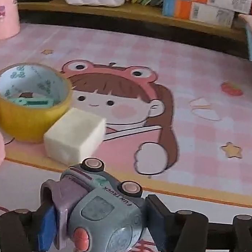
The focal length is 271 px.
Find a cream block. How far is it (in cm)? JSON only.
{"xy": [75, 134], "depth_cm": 25.3}
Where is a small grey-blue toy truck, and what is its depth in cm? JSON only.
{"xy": [100, 214], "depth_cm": 11.8}
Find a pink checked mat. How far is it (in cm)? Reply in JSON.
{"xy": [202, 84], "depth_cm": 38.2}
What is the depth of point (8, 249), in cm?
6.8
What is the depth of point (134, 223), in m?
0.119
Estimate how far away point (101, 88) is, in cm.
36.2
